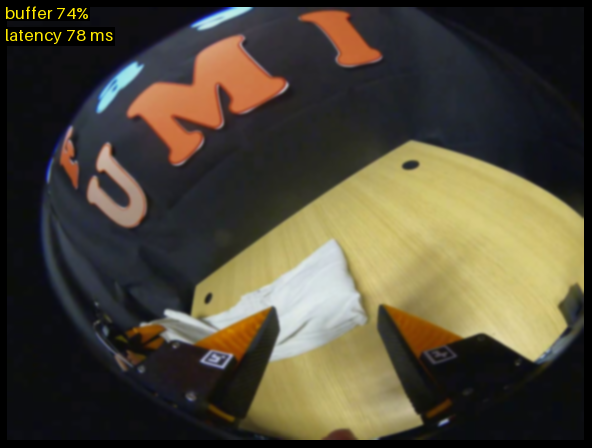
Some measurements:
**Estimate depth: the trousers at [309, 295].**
Approximately 333 mm

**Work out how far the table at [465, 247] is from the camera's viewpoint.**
Approximately 222 mm

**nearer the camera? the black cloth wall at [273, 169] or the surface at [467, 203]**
The surface at [467, 203]

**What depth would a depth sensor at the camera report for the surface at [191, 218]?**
Approximately 540 mm

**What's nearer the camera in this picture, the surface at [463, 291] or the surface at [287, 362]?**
The surface at [463, 291]

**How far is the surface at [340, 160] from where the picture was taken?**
Approximately 538 mm

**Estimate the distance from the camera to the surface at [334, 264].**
Approximately 358 mm

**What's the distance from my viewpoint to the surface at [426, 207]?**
Approximately 335 mm

